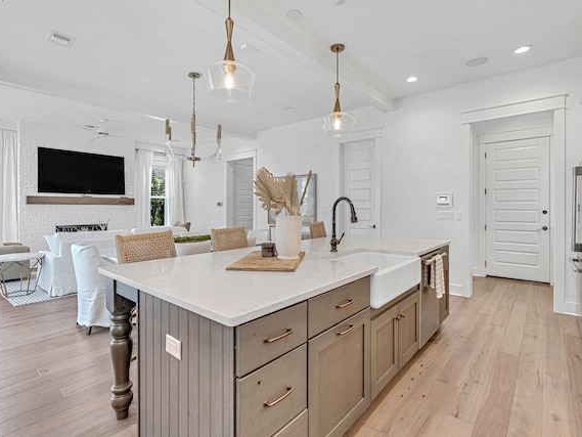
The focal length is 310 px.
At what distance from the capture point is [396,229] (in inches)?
188

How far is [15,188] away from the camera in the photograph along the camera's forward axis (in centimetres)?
608

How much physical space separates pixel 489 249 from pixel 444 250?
301 centimetres

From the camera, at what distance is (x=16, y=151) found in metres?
6.07

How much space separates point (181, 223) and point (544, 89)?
7.46 metres

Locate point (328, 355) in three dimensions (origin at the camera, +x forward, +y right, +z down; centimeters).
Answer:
(137, 17, 60)

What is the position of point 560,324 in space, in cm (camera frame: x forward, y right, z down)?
(311, 272, 108)

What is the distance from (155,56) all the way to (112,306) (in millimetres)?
2836

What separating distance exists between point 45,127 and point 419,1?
6935 millimetres

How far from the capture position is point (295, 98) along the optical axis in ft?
15.4

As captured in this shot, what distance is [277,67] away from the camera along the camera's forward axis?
363 cm

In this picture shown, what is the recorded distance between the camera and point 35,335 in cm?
296

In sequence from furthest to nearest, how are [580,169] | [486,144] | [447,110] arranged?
1. [486,144]
2. [447,110]
3. [580,169]

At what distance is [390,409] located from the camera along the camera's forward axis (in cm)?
183

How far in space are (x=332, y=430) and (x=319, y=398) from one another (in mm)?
221

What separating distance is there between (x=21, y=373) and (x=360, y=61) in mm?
4200

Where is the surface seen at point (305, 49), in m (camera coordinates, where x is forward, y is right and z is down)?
(2.99, 0.14, -1.61)

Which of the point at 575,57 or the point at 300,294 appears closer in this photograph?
the point at 300,294

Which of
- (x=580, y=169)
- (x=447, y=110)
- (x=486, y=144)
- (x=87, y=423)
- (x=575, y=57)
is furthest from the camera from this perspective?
(x=486, y=144)

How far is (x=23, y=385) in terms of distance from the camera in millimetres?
2134

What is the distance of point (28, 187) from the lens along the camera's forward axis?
611 cm

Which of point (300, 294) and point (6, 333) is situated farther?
point (6, 333)

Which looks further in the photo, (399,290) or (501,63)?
(501,63)
